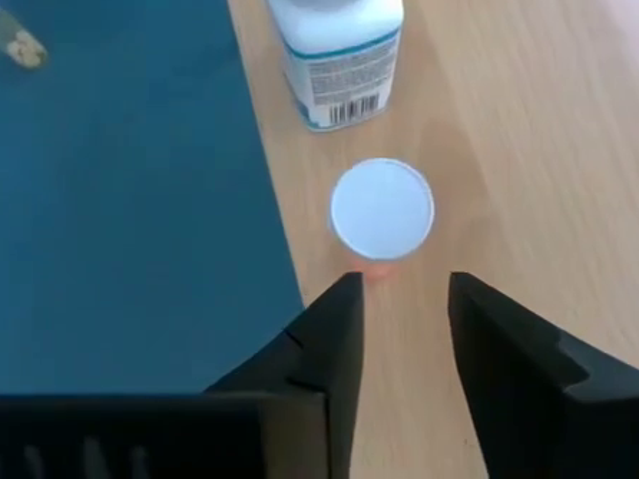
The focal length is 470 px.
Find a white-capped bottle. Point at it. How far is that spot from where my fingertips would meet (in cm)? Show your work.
Where the fingertips would meet: pixel (417, 297), depth ≈ 10.9 cm
White-capped bottle: pixel (335, 5), depth ≈ 12.5 cm
Forward = object depth − fingertip depth = 12.5 − 10.9 = 1.6 cm
Right of the fingertips ≈ -2.0 cm
Down from the fingertips ≈ -7.5 cm
Total distance = √(forward² + right² + down²) = √(1.6² + (-2.0)² + (-7.5)²) = 7.9 cm
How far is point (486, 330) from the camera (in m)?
0.08
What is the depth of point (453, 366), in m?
0.17
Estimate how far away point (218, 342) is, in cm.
30.7
